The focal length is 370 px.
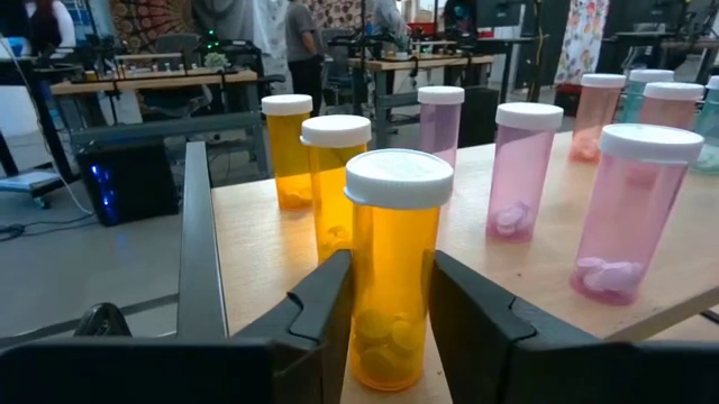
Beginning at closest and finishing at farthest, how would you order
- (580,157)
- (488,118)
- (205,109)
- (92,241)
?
(580,157), (92,241), (205,109), (488,118)

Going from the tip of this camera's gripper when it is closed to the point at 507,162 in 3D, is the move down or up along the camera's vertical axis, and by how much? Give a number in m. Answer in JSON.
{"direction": "up", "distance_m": 0.037}

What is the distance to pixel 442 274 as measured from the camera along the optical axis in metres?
0.09

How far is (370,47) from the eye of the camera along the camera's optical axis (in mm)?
3278

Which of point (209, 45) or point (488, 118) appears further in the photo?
point (488, 118)

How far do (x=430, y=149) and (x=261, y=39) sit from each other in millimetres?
4298

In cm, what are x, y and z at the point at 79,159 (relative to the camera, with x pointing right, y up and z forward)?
(-158.5, 25.2, 201.8)

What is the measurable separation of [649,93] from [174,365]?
265mm

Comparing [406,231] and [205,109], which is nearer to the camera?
[406,231]

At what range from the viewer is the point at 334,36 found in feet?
13.02

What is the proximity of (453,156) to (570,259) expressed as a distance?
0.275 ft

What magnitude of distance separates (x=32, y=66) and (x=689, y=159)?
317.2 centimetres

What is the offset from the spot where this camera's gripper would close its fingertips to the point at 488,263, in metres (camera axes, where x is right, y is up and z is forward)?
(0.042, -0.005, 0.040)

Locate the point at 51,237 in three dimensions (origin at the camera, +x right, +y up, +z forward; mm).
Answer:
(-1876, -197, 2173)

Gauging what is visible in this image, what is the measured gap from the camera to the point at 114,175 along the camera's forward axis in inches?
81.94

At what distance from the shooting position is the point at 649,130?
10.8 cm

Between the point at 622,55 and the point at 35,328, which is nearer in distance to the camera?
the point at 35,328

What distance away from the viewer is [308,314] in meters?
0.07

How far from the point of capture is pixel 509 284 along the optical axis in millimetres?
137

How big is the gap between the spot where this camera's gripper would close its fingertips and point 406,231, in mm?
29

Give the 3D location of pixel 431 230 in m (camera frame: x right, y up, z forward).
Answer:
(0.017, -0.006, 0.086)

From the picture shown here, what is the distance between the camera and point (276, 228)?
19.2 cm

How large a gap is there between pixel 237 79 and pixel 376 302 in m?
2.66

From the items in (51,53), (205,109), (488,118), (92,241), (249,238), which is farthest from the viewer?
(488,118)

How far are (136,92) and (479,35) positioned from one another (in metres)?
3.18

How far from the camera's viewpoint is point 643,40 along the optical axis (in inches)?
178.46

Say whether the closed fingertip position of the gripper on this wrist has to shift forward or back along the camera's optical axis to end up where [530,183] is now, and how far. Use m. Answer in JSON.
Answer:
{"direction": "forward", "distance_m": 0.041}
